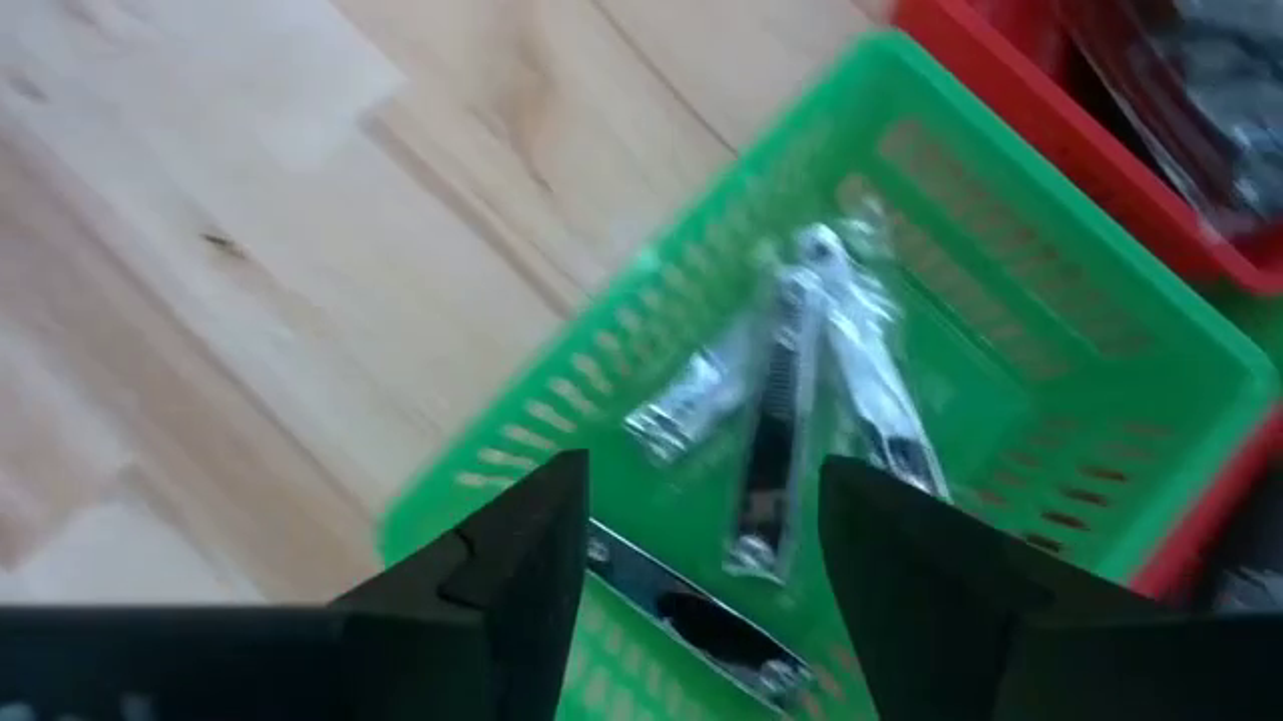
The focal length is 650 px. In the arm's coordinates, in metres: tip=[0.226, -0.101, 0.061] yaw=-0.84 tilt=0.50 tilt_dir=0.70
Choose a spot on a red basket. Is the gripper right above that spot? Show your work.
Red basket: at (1097, 169)
Where the gripper would land: (674, 465)
Gap right in the picture: about 0.089 m
Gap up in the picture: about 0.065 m
Picture right, in the arm's axes = (cos(yaw), sin(yaw)) = (cos(-0.84), sin(-0.84)) = (0.667, -0.745)
Picture up, in the arm's axes = (-sin(yaw), cos(yaw)) = (0.745, 0.667)
Move = gap right * picture right + gap up * picture up = 0.089 * (0.667, -0.745) + 0.065 * (0.745, 0.667) = (0.108, -0.023) m
New position = tip + move = (0.226, -0.101) + (0.108, -0.023) = (0.334, -0.124) m
Distance to move = sqrt(0.108^2 + (-0.023)^2) = 0.110 m
Lined up (within 0.02 m)? 0.110 >= 0.02, so no
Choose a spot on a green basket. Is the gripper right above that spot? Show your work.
Green basket: at (1093, 389)
Where the gripper would land: (674, 465)
Gap right in the picture: about 0.102 m
Gap up in the picture: about 0.020 m
Picture right, in the arm's axes = (cos(yaw), sin(yaw)) = (cos(-0.84), sin(-0.84)) = (0.667, -0.745)
Picture up, in the arm's axes = (-sin(yaw), cos(yaw)) = (0.745, 0.667)
Move = gap right * picture right + gap up * picture up = 0.102 * (0.667, -0.745) + 0.020 * (0.745, 0.667) = (0.083, -0.063) m
New position = tip + move = (0.226, -0.101) + (0.083, -0.063) = (0.309, -0.164) m
Distance to move = sqrt(0.083^2 + (-0.063)^2) = 0.104 m
Lined up (within 0.02 m)? 0.104 >= 0.02, so no
